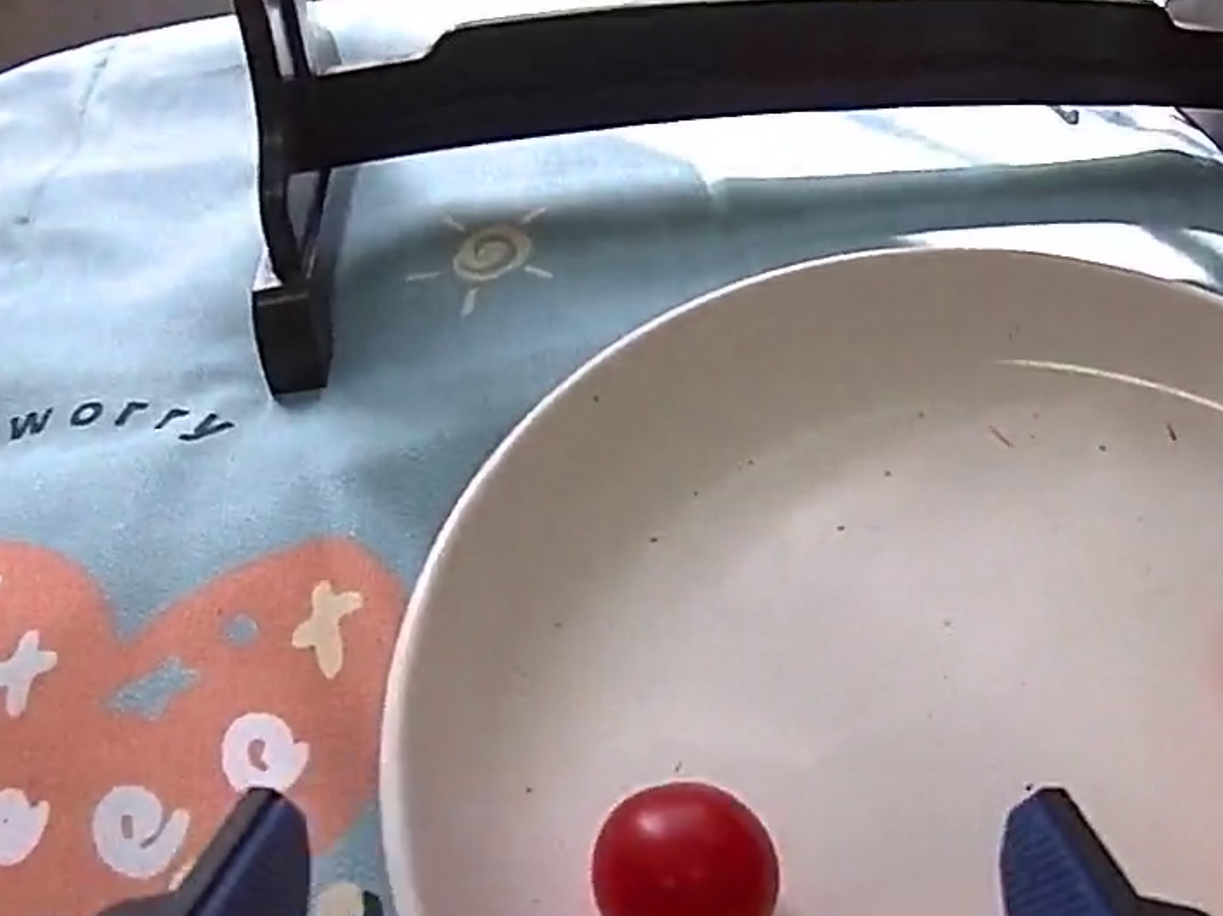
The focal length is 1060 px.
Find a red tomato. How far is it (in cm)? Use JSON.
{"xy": [684, 872], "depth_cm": 15.8}
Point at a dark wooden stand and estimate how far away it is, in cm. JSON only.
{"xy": [788, 62], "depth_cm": 30.8}
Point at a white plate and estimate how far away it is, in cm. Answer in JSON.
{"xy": [994, 458], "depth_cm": 24.6}
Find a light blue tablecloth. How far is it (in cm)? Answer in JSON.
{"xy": [14, 389], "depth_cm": 27.5}
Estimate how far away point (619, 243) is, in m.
0.31
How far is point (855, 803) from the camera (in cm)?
19.1
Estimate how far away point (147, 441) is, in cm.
25.9
